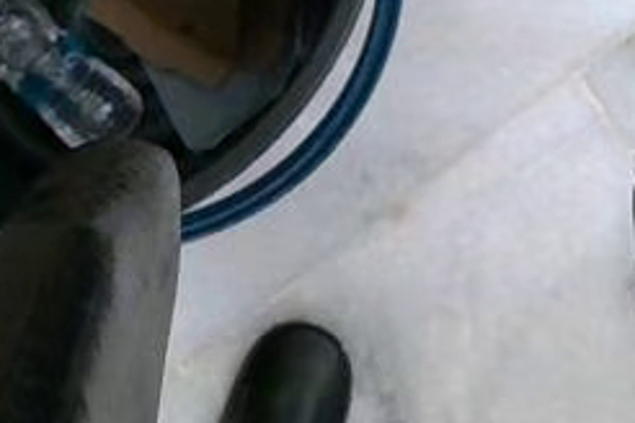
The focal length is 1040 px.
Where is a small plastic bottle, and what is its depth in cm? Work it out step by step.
Position in the image: (81, 96)
Endpoints: (16, 91), (68, 34)
Size in pixels = √((68 − 16)² + (91 − 34)²) = 77 px
Physical size ≈ 4.8 cm
Distance from the camera = focal length × physical size ÷ size in pixels = 1040 × 4.8 ÷ 77 = 64.8 cm
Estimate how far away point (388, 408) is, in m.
0.65
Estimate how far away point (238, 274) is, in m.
0.66
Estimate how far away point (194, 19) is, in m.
0.62
